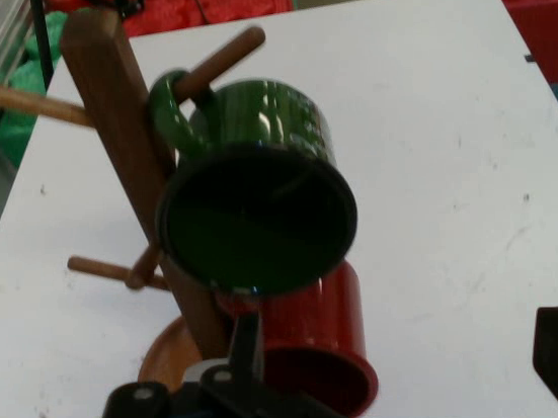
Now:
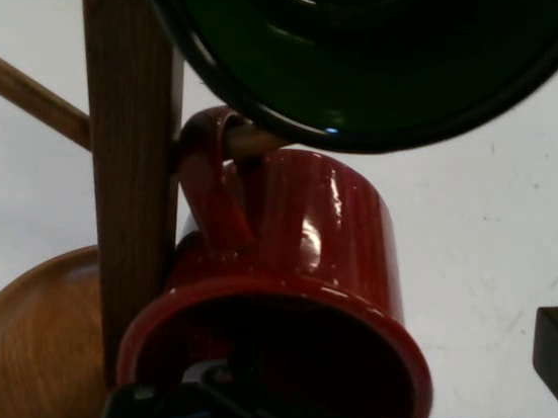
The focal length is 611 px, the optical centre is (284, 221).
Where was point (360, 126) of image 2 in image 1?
[279, 283]
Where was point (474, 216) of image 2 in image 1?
[446, 206]
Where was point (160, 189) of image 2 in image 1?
[211, 303]
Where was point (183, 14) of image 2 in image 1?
[192, 268]
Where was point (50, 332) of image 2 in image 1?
[181, 369]
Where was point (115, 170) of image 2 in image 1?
[187, 301]
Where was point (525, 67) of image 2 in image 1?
[336, 249]
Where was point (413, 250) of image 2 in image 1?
[403, 247]
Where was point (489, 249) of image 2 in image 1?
[459, 231]
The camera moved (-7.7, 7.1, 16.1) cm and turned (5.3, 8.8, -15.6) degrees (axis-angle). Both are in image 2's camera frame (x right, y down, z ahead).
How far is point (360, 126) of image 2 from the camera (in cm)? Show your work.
Match in image 1: (279, 283)
Lens distortion: small
Without the rotation = (279, 283) rotated by (-5.3, -8.8, 15.6) degrees = (160, 325)
Parallax in x = 160 − 360 = -200 px
Pixels from centre = 160 − 284 = -124 px
Depth = (focal length × move right − pixels from centre × move ahead) ÷ parallax = (611 × (-7.7) − (-124) × 16.1) ÷ (-200) = (-4704.7 − (-1996.4)) ÷ (-200) = -2708.3 ÷ (-200) = 13.5 cm
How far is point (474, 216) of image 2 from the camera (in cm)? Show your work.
Match in image 1: (446, 206)
Lens distortion: small
Without the rotation = (446, 206) rotated by (-5.3, -8.8, 15.6) degrees = (341, 292)
Parallax in x = 341 − 474 = -133 px
Pixels from centre = 341 − 284 = 57 px
Depth = (focal length × move right − pixels from centre × move ahead) ÷ parallax = (611 × (-7.7) − 57 × 16.1) ÷ (-133) = (-4704.7 − 917.7) ÷ (-133) = -5622.4 ÷ (-133) = 42.3 cm
